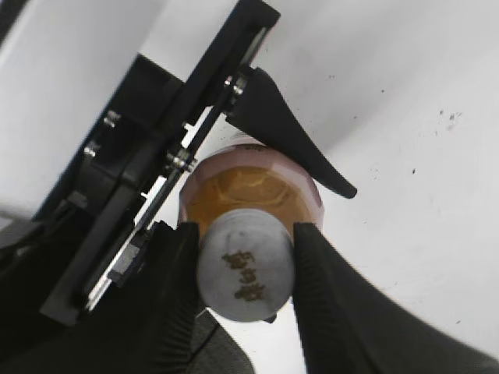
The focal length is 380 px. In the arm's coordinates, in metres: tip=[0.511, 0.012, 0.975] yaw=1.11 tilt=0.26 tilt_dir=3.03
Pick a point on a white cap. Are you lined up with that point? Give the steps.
White cap: at (247, 273)
Spot straight below the gripper: (247, 252)
Offset right in the image ~ 0.001 m
Offset up in the image ~ 0.002 m
Image right, in the arm's axes = (cos(yaw), sin(yaw)) = (cos(1.11), sin(1.11)) = (0.445, 0.896)
Image up, in the arm's axes = (-sin(yaw), cos(yaw)) = (-0.896, 0.445)
Move = offset right * image right + offset up * image up = 0.001 * (0.445, 0.896) + 0.002 * (-0.896, 0.445) = (-0.001, 0.002) m
New position = tip + move = (0.511, 0.012) + (-0.001, 0.002) = (0.510, 0.014) m
Length of the move = sqrt((-0.001)**2 + 0.002**2) = 0.002 m
Lined up (within 0.02 m)? 0.002 < 0.02, so yes
